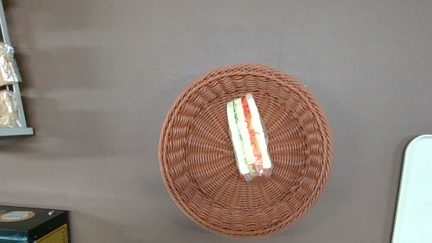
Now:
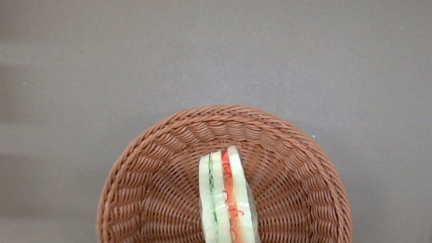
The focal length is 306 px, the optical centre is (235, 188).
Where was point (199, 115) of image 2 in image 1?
[225, 72]
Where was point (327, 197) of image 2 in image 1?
[315, 125]
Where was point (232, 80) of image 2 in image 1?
[246, 48]
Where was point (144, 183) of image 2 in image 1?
[187, 124]
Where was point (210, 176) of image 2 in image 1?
[235, 113]
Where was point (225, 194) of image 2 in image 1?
[246, 123]
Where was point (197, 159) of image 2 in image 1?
[224, 105]
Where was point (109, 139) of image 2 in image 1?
[161, 96]
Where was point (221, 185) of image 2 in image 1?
[243, 118]
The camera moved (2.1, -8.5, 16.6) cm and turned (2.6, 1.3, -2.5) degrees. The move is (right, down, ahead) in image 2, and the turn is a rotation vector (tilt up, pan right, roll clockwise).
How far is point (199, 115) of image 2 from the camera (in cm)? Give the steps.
In image 1: (225, 72)
Lens distortion: small
With the camera's turn undone = (225, 72) rotated by (-2.6, -1.3, 2.5) degrees = (223, 87)
Disparity in y = 87 - 115 = -28 px
Pixels from centre = 87 - 188 = -101 px
Depth = (focal length · move down - pixels from centre · move ahead) / disparity = (306 · (-8.5) - (-101) · 16.6) / (-28) = (-2601 - (-1676.6)) / (-28) = -924.4 / (-28) = 33.0 cm
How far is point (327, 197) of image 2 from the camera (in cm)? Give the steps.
In image 1: (315, 125)
Lens distortion: small
With the camera's turn undone = (315, 125) rotated by (-2.6, -1.3, 2.5) degrees = (309, 143)
Disparity in y = 143 - 197 = -54 px
Pixels from centre = 143 - 188 = -45 px
Depth = (focal length · move down - pixels from centre · move ahead) / disparity = (306 · (-8.5) - (-45) · 16.6) / (-54) = (-2601 - (-747)) / (-54) = -1854 / (-54) = 34.3 cm
